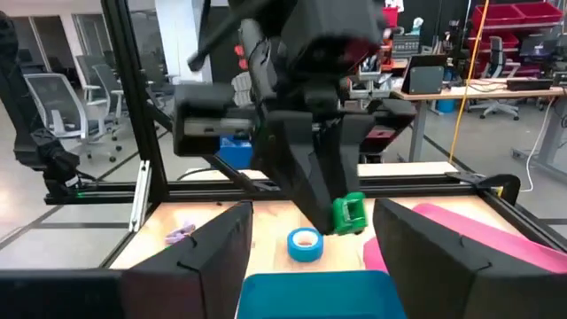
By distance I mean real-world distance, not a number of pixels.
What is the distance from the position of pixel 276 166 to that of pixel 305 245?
31.0 centimetres

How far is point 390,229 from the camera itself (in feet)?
0.299

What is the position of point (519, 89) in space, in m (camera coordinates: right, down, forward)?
(1.754, -0.537, 2.116)

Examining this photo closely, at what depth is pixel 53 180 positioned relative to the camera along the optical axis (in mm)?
664

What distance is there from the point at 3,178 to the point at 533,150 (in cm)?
515.4

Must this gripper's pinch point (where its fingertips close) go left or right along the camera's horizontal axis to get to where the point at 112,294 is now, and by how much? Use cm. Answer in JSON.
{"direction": "left", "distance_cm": 3.2}

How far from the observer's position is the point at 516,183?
619mm

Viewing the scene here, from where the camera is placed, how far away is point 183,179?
75.6 cm

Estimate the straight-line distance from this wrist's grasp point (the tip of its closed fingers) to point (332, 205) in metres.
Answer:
0.053

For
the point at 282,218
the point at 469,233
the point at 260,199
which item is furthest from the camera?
the point at 260,199

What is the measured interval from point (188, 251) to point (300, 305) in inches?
13.92

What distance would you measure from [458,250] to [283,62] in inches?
6.68

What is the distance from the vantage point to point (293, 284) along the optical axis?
364 millimetres

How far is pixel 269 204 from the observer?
0.647 metres

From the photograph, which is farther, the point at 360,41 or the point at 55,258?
the point at 55,258

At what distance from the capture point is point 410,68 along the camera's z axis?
2.034 m

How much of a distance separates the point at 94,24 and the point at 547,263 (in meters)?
5.273

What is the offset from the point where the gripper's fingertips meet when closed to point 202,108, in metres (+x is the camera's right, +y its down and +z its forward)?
(-0.059, -0.050, 0.060)

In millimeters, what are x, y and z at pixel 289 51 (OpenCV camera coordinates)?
(3, -75, 196)

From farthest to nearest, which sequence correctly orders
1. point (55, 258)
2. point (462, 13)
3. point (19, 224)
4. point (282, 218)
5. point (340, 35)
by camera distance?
point (462, 13)
point (19, 224)
point (55, 258)
point (282, 218)
point (340, 35)

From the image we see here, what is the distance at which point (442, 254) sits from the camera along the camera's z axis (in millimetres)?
66

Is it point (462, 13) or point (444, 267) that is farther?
point (462, 13)

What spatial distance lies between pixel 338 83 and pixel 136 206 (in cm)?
54.0

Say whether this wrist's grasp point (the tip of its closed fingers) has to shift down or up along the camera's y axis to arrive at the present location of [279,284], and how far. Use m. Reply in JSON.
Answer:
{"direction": "down", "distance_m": 0.138}

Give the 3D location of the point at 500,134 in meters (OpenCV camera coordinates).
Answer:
(2.581, -0.331, 3.397)

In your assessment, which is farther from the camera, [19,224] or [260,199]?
[19,224]

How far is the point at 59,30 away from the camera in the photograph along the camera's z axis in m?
4.057
